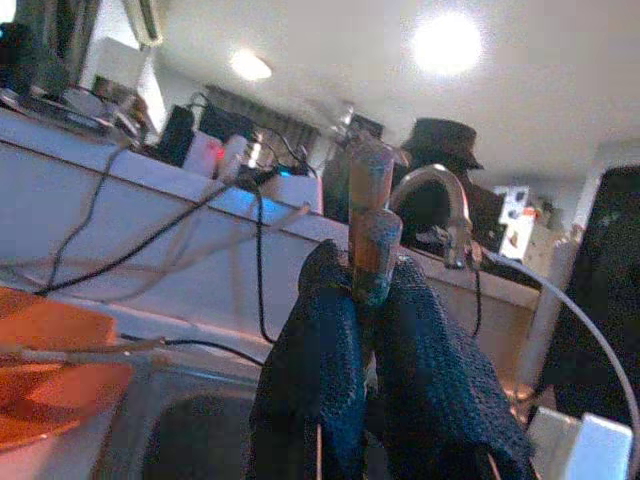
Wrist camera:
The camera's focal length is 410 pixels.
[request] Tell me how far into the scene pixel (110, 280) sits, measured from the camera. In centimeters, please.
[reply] 51.0
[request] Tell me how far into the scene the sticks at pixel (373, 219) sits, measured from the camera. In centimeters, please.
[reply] 7.5
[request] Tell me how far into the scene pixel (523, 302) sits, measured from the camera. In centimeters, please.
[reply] 72.3
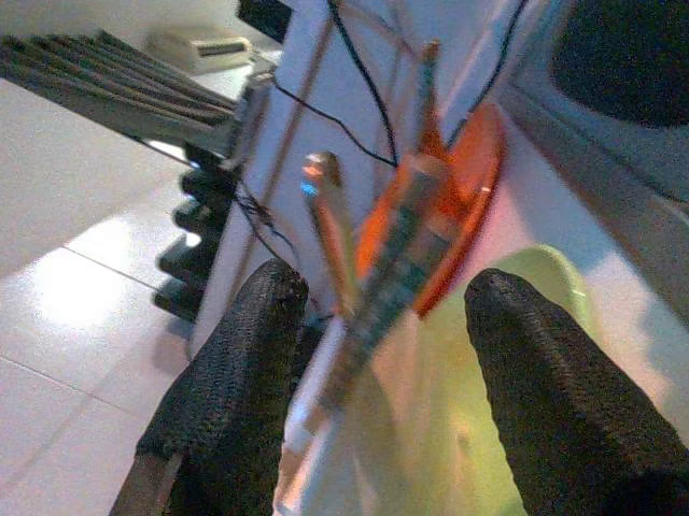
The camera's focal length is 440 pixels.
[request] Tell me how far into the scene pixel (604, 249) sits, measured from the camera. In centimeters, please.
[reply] 15.4
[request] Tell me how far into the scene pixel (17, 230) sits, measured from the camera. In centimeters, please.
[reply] 91.0
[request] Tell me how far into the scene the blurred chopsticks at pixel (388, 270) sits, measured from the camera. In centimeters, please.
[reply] 8.6
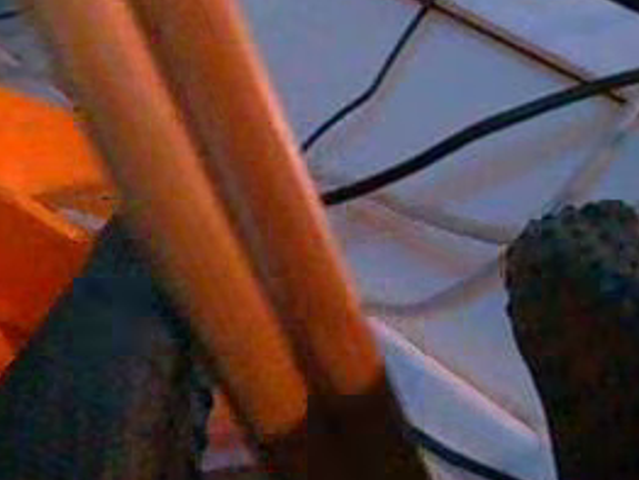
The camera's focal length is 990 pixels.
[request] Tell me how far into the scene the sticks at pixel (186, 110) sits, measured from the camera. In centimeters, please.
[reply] 7.0
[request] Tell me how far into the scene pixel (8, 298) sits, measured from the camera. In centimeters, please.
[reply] 33.8
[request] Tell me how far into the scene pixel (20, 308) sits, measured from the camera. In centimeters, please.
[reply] 34.0
